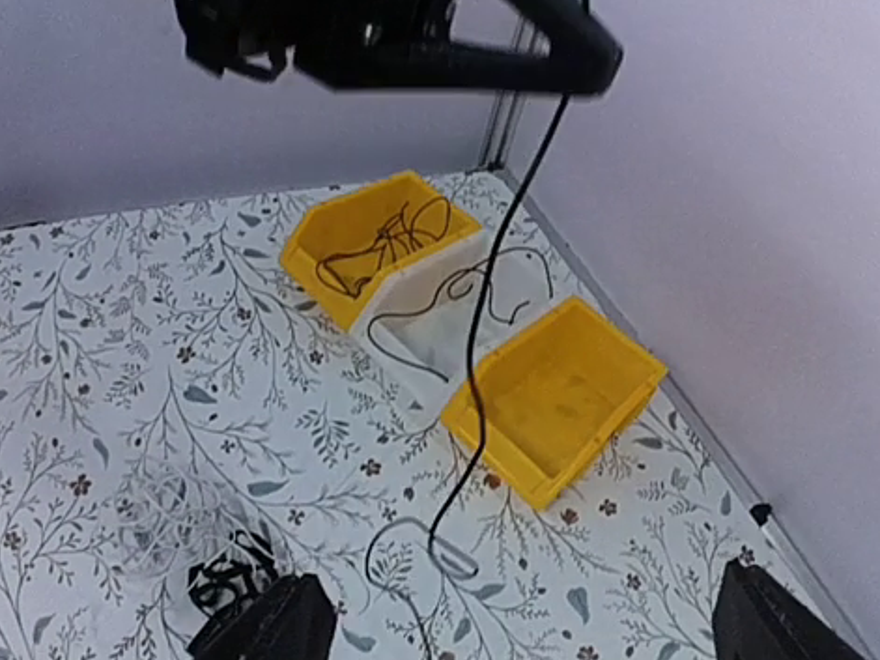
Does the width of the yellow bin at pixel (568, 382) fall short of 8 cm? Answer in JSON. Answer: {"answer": false}
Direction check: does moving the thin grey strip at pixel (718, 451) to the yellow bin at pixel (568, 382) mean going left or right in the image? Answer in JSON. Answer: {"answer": "left"}
